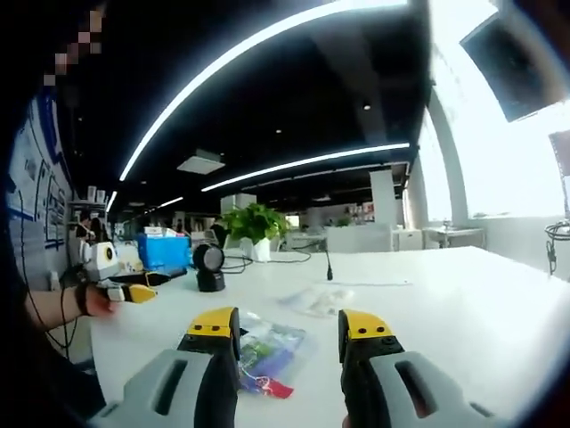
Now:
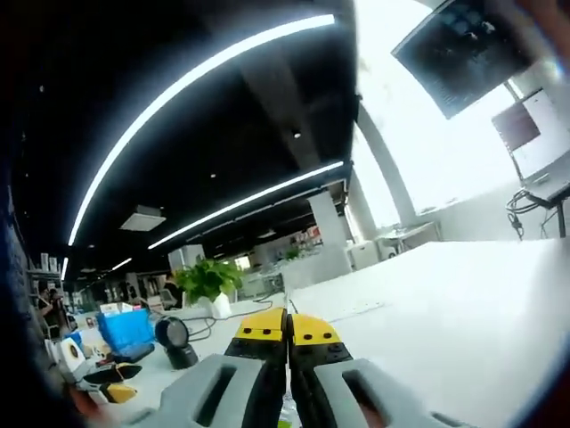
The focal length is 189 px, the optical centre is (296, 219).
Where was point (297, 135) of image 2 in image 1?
[366, 107]
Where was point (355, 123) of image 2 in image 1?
[426, 108]
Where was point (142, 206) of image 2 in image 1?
[203, 150]
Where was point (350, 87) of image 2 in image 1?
[422, 71]
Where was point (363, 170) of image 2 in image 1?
[427, 159]
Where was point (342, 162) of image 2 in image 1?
[408, 144]
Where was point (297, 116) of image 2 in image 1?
[367, 88]
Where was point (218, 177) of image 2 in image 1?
[283, 134]
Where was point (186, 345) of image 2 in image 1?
[218, 271]
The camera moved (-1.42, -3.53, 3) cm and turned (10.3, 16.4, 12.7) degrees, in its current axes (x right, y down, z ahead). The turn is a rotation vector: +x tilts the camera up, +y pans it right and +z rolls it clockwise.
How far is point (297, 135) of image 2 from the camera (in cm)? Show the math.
Same point in image 1: (366, 107)
Lens distortion: too large to triangulate
Estimated depth ≈ 279.5 cm
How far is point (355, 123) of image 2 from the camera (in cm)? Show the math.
Same point in image 1: (426, 108)
Lens distortion: too large to triangulate
Estimated depth ≈ 275.5 cm
